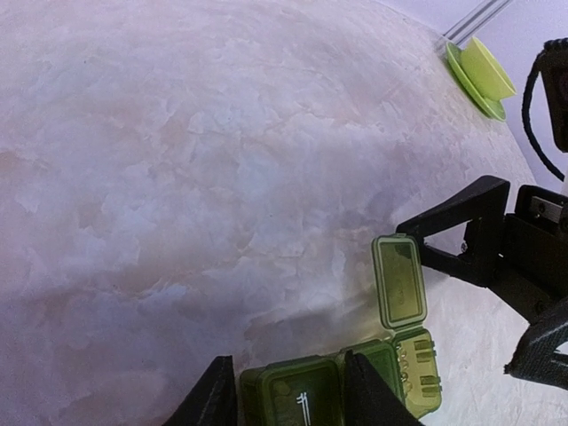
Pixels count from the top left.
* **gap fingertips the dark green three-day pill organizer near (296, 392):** 10 millimeters
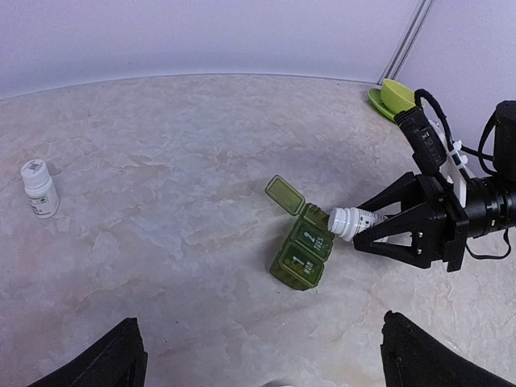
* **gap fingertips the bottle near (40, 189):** 225 millimeters
